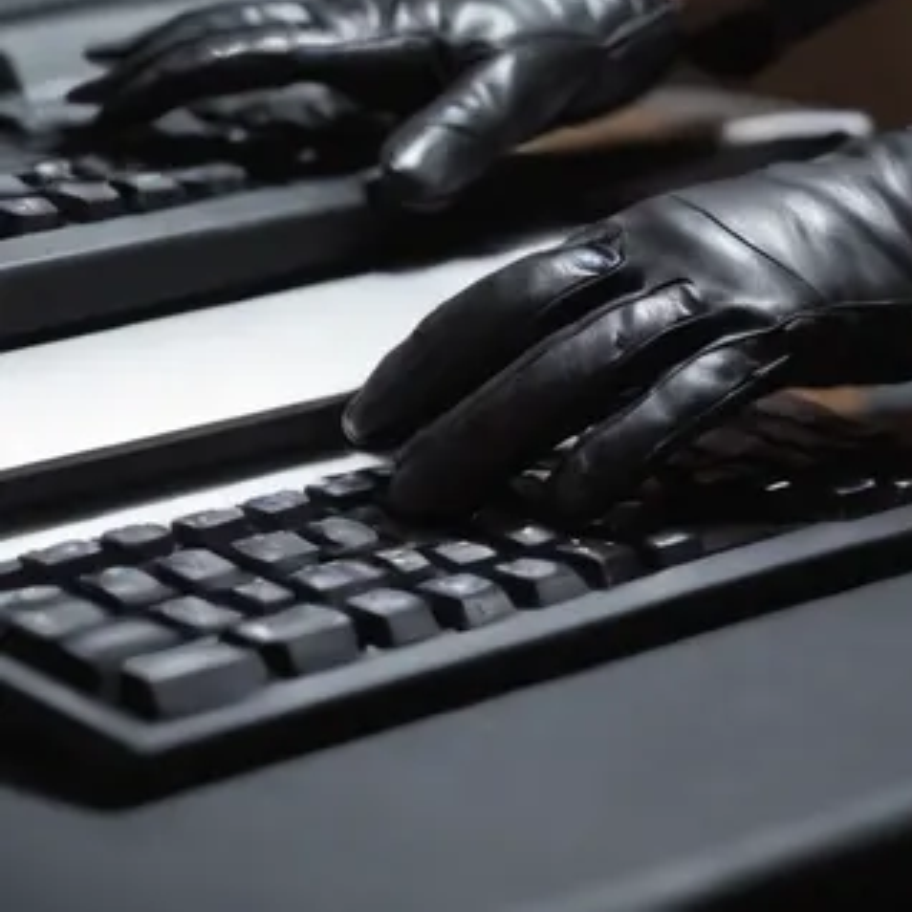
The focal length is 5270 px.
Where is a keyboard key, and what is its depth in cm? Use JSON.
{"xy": [190, 681], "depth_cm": 121.7}
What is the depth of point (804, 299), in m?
1.371
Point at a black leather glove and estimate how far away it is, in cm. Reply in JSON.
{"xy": [701, 322], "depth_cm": 135.1}
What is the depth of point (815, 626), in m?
1.297
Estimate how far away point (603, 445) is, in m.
1.318
